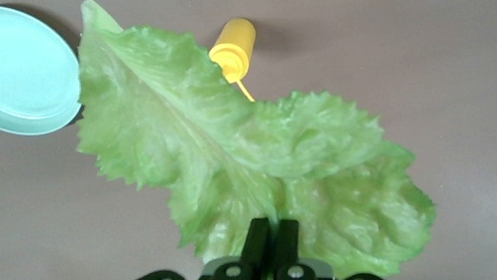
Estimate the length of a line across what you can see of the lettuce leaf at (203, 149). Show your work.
True span ≈ 14.3 cm
Opposite edges: (81, 98), (425, 242)
Apparent span = sqrt((425 - 81)^2 + (242 - 98)^2) = 373 px
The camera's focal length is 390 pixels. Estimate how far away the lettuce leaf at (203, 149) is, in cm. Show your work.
Depth = focal length * true span / apparent span = 390 * 14.3 / 373 = 15.0 cm
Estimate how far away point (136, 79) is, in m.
0.145
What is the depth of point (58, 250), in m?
0.734
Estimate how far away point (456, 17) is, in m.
0.573
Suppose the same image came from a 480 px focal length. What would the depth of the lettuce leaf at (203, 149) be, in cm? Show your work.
Depth = focal length * true span / apparent span = 480 * 14.3 / 373 = 18.4 cm
